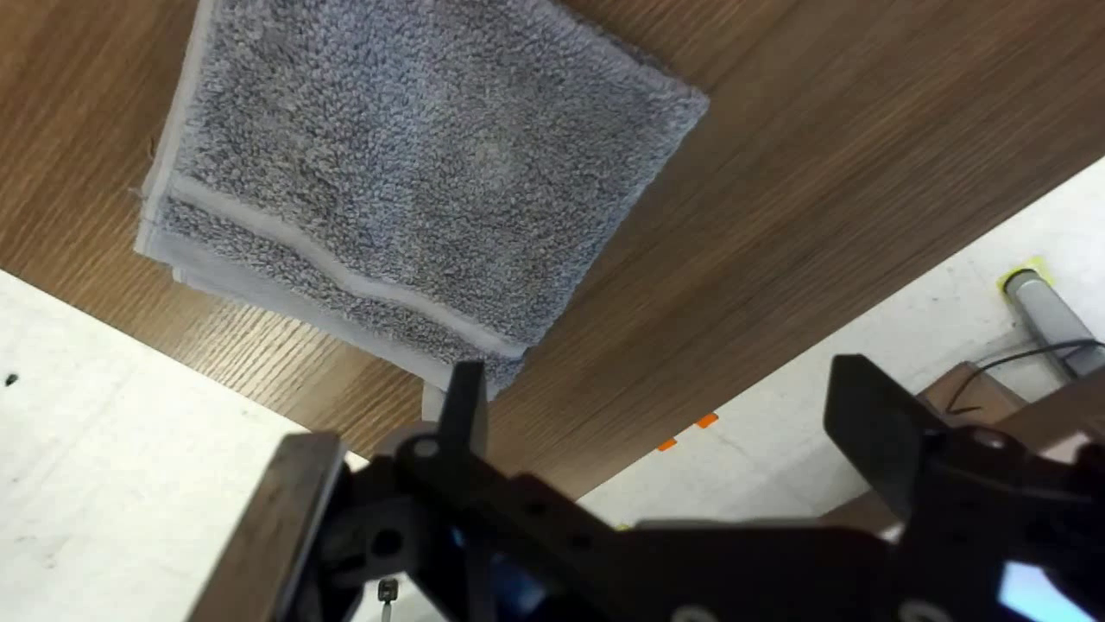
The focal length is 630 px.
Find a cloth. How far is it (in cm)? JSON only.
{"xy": [416, 148], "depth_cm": 23.1}
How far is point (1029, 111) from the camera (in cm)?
25.7
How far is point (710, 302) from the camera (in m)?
0.306
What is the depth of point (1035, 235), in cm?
114.9
